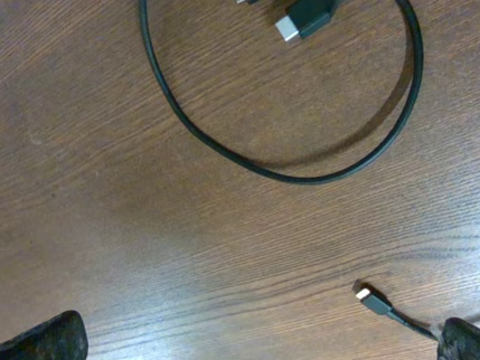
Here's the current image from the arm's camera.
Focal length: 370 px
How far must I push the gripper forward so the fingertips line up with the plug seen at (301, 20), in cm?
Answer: 17.6 cm
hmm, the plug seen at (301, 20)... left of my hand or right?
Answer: right
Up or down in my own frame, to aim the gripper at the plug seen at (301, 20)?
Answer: up
